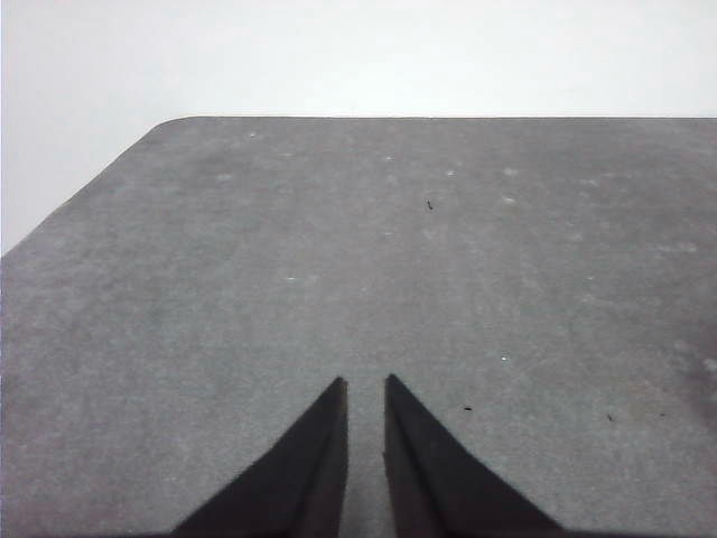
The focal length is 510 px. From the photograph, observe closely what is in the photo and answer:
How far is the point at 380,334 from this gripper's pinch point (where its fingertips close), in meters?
0.20

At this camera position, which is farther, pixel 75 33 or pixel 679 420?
pixel 75 33

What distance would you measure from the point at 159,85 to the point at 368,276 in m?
0.48

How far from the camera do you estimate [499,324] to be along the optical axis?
0.33m

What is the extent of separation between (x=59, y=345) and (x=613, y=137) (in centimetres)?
62.2

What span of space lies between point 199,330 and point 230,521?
0.27 meters

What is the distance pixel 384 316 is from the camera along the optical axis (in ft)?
1.10

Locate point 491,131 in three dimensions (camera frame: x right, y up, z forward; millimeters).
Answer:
(159, 177, 654)

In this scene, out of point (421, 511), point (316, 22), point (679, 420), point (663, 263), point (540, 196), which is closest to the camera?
point (421, 511)

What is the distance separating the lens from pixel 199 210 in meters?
0.47

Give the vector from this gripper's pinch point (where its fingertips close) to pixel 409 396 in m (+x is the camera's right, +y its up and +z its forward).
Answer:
(0.008, 0.002, -0.014)

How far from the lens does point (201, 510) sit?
0.07m

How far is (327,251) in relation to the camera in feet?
1.33

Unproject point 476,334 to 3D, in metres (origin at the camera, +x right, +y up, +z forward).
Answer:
(0.069, -0.041, 0.320)

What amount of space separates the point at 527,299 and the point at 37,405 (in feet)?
0.99

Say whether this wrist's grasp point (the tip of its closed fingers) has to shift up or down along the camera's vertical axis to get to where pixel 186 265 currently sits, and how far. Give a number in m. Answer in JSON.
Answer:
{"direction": "up", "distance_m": 0.033}

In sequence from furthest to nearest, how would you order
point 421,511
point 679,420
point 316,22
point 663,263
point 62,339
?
point 316,22
point 663,263
point 62,339
point 679,420
point 421,511

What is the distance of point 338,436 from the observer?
0.10 meters

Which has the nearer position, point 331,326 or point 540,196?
point 331,326

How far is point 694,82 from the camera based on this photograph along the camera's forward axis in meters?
0.68

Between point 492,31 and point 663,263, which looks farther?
point 492,31

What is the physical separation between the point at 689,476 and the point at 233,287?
288 millimetres

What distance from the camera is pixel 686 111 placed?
0.70 meters

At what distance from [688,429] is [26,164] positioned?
836 millimetres

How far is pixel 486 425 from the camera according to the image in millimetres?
260

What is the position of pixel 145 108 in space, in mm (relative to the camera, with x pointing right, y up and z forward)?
(-301, 219, 694)

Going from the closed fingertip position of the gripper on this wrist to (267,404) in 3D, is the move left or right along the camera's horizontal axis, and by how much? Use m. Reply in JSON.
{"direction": "left", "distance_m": 0.054}
